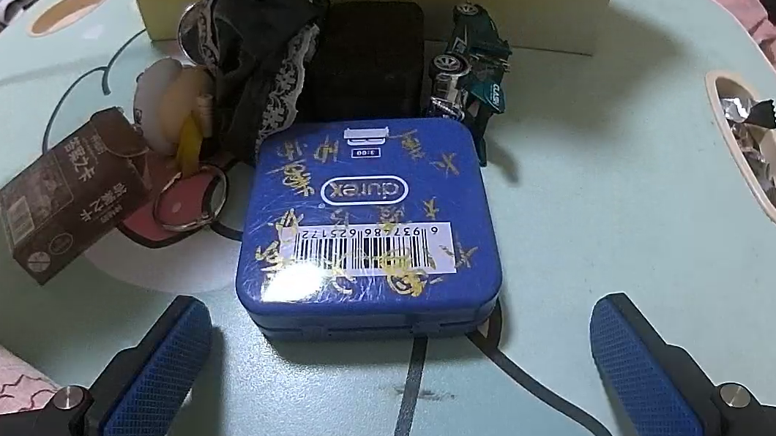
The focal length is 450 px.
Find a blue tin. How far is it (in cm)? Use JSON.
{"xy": [366, 235], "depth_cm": 10.9}
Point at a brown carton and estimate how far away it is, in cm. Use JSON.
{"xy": [86, 183], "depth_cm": 12.4}
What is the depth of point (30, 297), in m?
0.114
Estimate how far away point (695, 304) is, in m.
0.111
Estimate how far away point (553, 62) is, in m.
0.197
